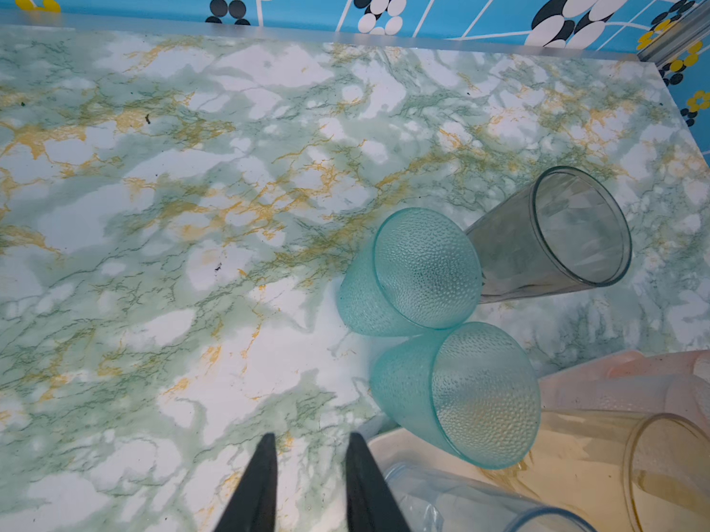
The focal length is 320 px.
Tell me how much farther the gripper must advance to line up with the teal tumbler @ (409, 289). Around 11.4 cm
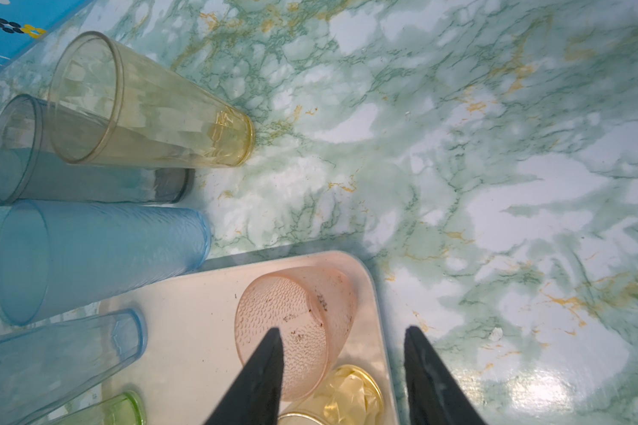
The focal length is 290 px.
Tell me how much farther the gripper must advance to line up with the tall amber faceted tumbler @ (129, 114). Around 12.4 cm
